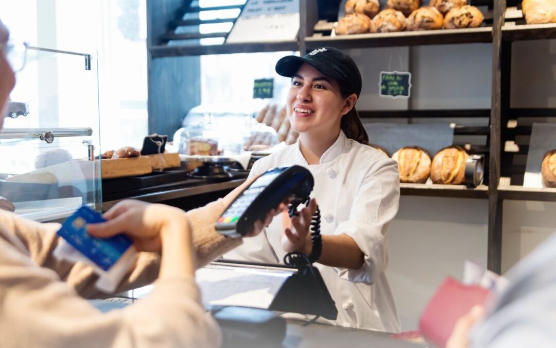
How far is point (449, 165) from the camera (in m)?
2.633
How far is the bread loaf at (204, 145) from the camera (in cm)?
288.3
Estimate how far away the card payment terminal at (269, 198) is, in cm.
79.7
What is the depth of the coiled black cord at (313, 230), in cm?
127.7
